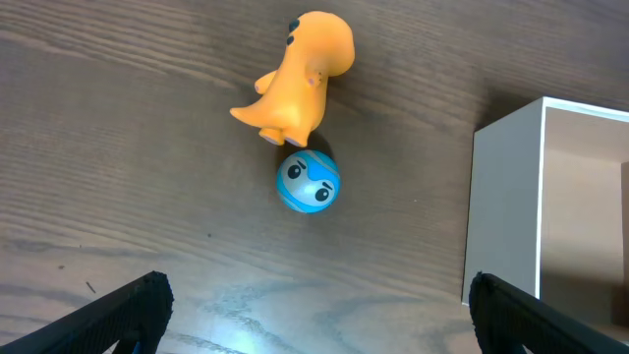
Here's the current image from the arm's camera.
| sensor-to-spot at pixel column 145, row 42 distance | 34.1 cm. |
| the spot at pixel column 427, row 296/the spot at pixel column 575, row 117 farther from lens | The spot at pixel column 427, row 296. |
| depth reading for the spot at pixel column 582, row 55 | 38.9 cm. |
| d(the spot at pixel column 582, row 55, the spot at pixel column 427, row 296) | 35.2 cm. |
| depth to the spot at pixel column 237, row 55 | 34.8 cm. |
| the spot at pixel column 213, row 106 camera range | 33.6 cm. |
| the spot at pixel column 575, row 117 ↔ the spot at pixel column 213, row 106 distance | 33.6 cm. |
